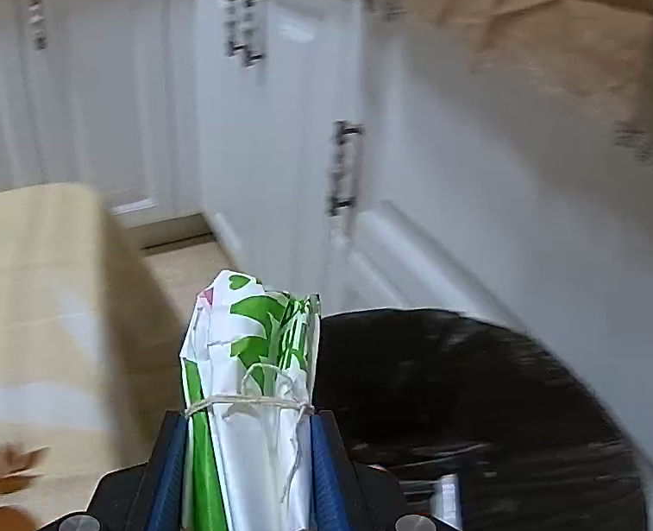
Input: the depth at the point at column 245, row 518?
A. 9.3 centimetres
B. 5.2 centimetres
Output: A
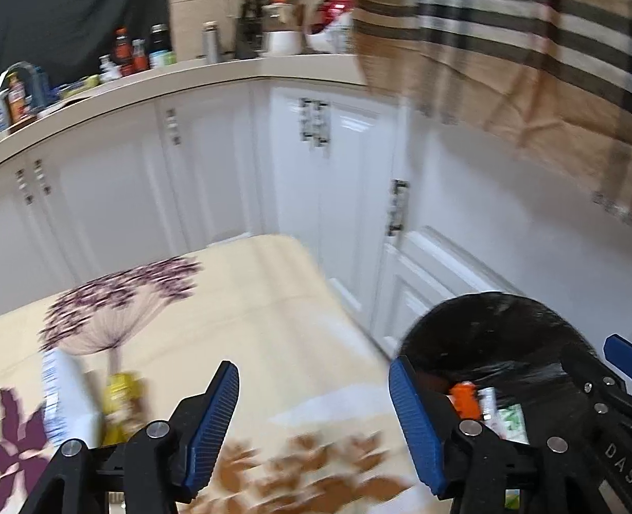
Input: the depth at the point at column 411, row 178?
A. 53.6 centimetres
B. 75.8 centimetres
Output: A
